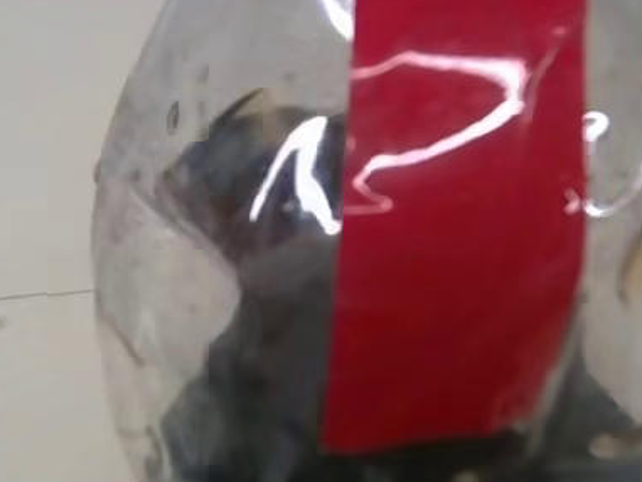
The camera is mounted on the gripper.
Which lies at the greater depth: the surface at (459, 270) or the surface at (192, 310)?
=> the surface at (192, 310)
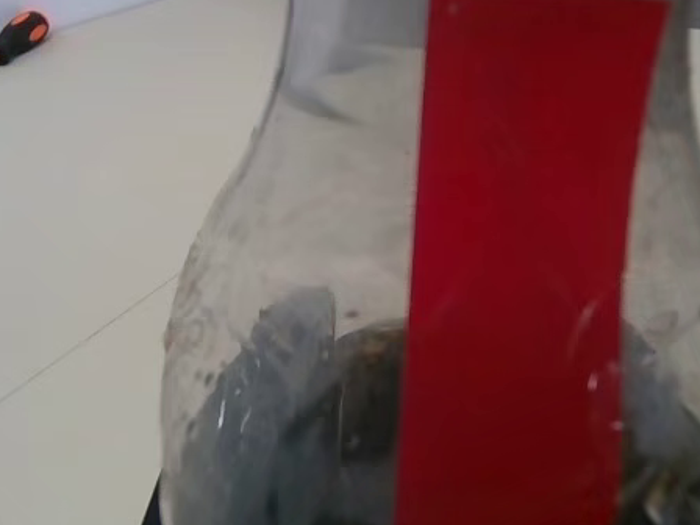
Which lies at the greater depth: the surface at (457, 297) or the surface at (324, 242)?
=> the surface at (324, 242)
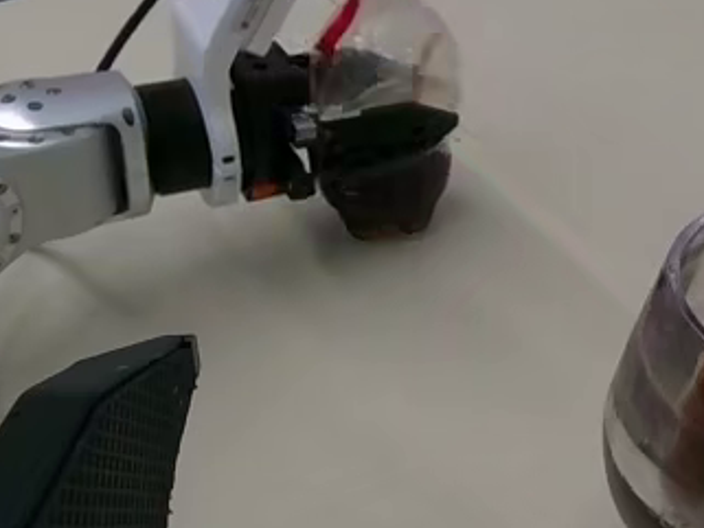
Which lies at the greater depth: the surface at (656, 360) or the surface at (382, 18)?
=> the surface at (382, 18)
